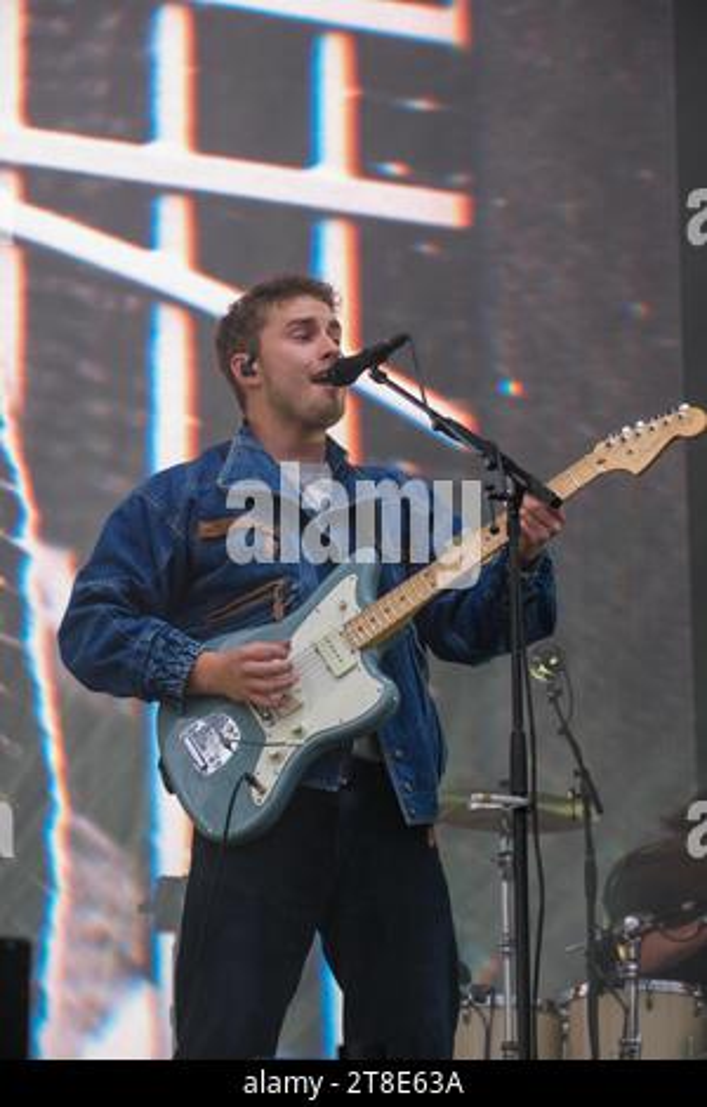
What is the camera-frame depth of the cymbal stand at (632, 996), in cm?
975.8
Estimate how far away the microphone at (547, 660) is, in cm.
1013.2
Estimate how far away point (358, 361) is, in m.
6.756
